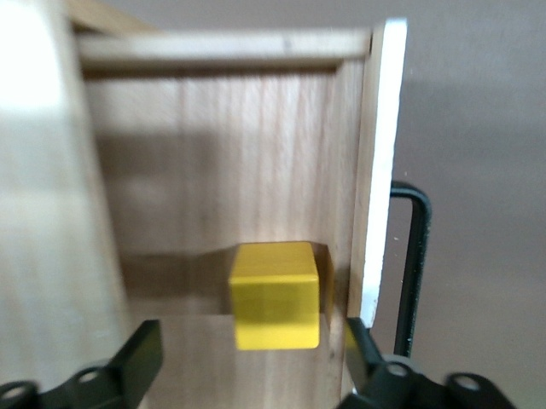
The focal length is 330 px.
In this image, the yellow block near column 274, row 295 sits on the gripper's right.
